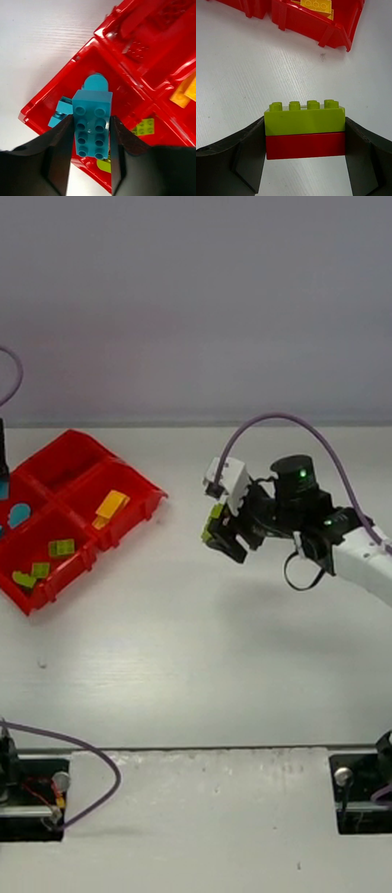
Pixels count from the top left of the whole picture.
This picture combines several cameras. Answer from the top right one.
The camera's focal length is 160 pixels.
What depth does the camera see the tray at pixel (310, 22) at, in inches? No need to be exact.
Roughly 11 inches from the viewpoint.
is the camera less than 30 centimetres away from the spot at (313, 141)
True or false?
true
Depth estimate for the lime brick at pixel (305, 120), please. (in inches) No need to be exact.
Looks like 5 inches.
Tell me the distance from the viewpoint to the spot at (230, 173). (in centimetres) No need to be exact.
7 centimetres, roughly.
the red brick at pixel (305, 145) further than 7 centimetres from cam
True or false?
true
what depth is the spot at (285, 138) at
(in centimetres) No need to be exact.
It's about 12 centimetres away.
